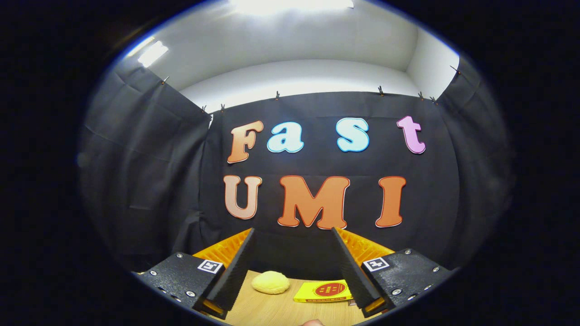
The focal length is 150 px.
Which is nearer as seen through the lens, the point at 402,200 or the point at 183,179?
the point at 402,200

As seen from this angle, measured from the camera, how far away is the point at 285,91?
119.7cm

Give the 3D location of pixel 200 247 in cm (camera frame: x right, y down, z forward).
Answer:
(-70.4, 67.5, 78.8)

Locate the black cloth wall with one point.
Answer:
(149, 172)

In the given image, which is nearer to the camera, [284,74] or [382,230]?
[382,230]

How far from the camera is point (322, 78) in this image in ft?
3.98

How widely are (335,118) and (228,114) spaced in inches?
34.84

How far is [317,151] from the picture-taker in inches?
30.99

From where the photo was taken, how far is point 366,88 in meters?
1.11

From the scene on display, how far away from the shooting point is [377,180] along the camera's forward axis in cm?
65.8

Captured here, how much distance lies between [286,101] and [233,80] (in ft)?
3.61

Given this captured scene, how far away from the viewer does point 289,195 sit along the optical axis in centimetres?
76.1

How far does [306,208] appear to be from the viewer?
2.354 ft

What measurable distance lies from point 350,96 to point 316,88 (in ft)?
1.66

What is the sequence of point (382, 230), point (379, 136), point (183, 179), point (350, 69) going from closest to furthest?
point (382, 230) → point (379, 136) → point (183, 179) → point (350, 69)

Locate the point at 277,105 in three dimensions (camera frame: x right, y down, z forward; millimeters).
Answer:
(-122, -524, 972)

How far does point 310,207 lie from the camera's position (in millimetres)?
714

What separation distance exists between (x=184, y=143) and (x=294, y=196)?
3.044 feet
